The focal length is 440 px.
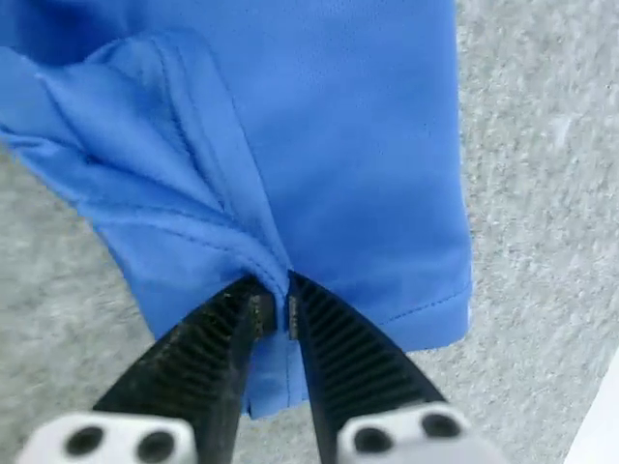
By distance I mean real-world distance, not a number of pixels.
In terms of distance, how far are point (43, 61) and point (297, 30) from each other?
0.067m

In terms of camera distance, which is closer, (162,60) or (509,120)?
(162,60)

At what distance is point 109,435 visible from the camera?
72 millimetres

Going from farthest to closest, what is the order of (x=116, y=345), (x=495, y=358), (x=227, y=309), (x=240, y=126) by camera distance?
(x=495, y=358) > (x=116, y=345) > (x=240, y=126) > (x=227, y=309)

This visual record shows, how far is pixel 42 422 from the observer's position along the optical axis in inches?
6.66

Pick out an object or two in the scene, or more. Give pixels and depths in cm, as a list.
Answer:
- blue shirt [319,144]: 14.4 cm

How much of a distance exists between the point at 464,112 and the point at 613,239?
0.448 feet

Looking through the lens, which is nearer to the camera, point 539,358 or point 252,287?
point 252,287

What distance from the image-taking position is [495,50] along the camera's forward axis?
0.534 ft

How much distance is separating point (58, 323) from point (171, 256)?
0.059 m

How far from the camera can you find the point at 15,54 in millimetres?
103

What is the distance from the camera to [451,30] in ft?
0.480

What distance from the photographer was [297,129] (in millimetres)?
140

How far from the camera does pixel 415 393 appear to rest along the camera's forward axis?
0.086 meters

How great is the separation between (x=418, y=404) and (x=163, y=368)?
0.169ft

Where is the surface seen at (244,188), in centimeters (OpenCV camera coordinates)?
(-1.9, -1.2, 13.9)

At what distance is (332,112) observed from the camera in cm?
14.2

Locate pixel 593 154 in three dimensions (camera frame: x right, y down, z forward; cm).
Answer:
(13.4, -3.3, 20.4)
